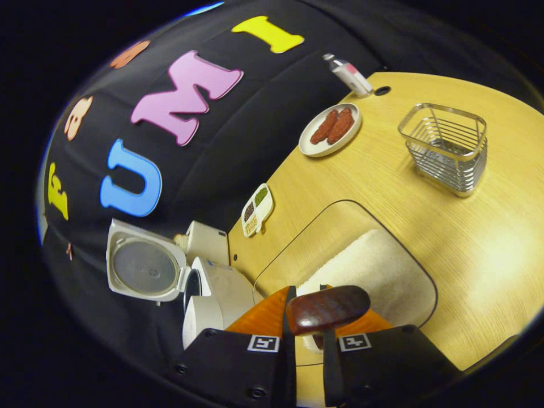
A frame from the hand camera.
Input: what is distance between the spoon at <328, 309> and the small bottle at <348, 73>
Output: ~54.7 cm
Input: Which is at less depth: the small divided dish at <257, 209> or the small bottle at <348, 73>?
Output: the small bottle
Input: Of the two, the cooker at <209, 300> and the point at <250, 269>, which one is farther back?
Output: the point at <250, 269>
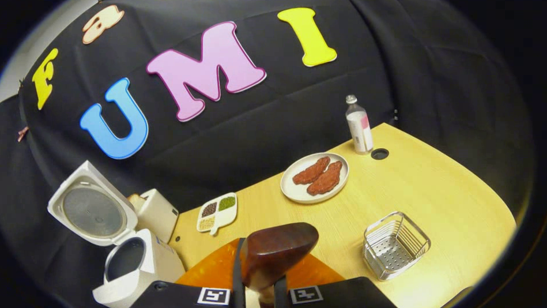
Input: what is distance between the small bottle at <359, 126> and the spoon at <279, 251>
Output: ~49.9 cm
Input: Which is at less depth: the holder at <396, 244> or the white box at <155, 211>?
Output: the holder
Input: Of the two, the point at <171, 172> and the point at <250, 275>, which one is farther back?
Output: the point at <171, 172>
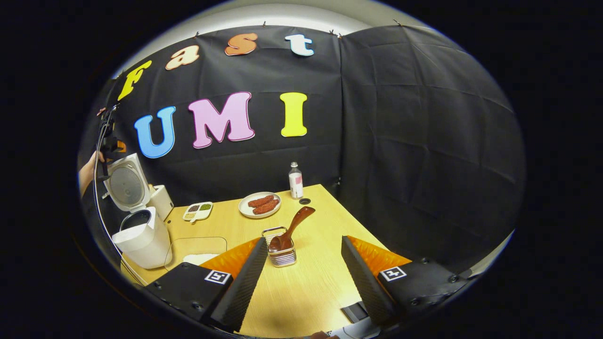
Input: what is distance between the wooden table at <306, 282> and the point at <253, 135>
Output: ~80.6 cm
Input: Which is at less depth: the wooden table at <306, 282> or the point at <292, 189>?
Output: the wooden table at <306, 282>
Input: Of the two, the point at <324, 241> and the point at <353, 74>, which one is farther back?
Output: the point at <353, 74>
